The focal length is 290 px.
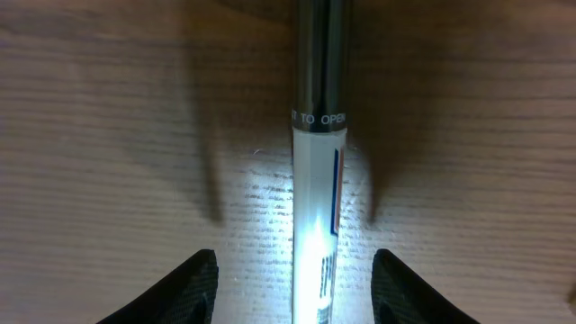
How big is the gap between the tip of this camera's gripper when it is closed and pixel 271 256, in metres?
0.02

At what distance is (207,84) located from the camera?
87 mm

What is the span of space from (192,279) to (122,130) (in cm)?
5.4

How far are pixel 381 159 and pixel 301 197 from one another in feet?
0.10

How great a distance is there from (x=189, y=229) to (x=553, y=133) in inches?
4.94

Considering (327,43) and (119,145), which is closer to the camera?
(327,43)

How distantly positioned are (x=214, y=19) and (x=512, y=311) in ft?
0.52

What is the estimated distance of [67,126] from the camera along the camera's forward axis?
0.10 meters

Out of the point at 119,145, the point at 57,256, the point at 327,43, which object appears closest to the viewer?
the point at 327,43

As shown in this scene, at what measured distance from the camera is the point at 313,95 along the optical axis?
0.244 ft

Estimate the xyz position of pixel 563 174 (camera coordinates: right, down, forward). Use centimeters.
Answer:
(8.9, 0.4, 9.4)

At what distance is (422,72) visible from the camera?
0.271 feet

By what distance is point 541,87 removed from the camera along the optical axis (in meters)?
0.08

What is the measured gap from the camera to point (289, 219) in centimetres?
10.6

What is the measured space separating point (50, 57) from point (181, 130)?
4.2 cm

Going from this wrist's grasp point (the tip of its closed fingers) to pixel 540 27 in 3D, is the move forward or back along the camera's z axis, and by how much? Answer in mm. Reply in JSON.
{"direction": "back", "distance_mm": 18}

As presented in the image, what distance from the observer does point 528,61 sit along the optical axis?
8.1 cm

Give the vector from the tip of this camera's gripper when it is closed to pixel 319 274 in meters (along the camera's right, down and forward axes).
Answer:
(0.010, 0.003, 0.000)

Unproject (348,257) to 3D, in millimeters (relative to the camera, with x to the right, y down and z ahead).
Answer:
(22, 36, 112)

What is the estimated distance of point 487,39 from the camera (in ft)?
0.26

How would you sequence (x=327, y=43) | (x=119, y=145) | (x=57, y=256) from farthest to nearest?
(x=57, y=256)
(x=119, y=145)
(x=327, y=43)

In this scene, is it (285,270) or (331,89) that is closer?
(331,89)

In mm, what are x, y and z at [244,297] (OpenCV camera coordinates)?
(-20, 57, 123)

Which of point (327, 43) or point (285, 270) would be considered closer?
point (327, 43)

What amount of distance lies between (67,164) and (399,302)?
11.4 cm

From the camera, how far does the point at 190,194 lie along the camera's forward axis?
0.10 meters

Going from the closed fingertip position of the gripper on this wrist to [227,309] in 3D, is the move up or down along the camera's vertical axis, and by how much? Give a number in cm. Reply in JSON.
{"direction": "down", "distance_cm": 3.0}
